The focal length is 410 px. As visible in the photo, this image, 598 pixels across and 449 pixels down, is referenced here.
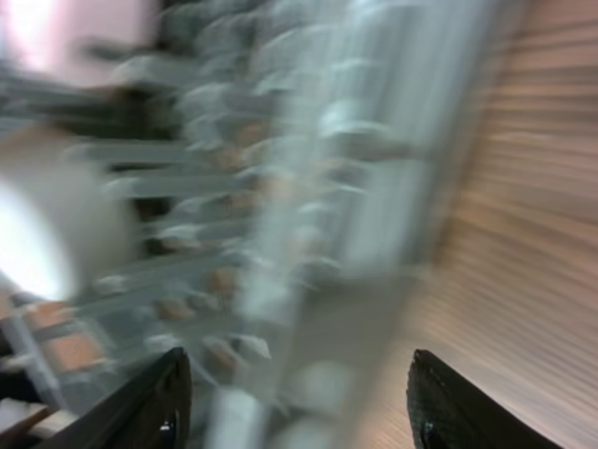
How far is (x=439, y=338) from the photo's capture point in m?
0.192

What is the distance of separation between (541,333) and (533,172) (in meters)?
0.065

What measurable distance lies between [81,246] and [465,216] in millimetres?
207

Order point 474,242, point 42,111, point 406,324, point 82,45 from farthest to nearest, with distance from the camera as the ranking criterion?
point 42,111 → point 82,45 → point 406,324 → point 474,242

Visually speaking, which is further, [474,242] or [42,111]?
[42,111]

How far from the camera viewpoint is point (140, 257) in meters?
0.265

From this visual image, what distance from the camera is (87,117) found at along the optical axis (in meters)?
0.296

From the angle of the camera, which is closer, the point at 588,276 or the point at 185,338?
the point at 588,276

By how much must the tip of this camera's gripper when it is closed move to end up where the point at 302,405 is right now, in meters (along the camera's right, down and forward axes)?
(0.002, 0.038, 0.066)

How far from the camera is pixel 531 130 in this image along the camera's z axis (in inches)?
6.25

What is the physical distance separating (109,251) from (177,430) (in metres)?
0.184

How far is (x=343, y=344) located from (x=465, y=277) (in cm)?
6.4

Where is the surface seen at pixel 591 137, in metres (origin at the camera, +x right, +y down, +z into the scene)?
(0.107, -0.032, 0.147)

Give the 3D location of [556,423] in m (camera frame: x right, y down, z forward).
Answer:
(0.105, 0.081, 0.164)

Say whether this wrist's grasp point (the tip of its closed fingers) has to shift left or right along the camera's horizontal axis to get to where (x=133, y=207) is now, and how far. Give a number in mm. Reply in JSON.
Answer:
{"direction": "left", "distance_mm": 104}

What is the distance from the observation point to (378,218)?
14.3cm

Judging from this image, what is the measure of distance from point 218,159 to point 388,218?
150mm

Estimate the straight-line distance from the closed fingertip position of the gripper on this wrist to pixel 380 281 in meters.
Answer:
0.073

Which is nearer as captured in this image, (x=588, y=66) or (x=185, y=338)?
(x=588, y=66)

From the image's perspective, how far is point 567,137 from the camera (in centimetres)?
15.2

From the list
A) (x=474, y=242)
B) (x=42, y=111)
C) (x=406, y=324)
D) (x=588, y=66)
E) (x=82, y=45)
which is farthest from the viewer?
(x=42, y=111)

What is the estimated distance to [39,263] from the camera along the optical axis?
0.758 feet

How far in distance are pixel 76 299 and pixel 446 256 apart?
220 millimetres

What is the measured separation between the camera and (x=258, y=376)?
128 millimetres

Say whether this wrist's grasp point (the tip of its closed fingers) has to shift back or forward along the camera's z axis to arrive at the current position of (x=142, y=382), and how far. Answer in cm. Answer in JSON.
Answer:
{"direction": "back", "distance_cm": 2.0}

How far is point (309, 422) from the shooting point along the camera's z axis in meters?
0.172

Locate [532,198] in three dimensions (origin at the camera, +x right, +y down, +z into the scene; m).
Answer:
(0.094, -0.010, 0.161)
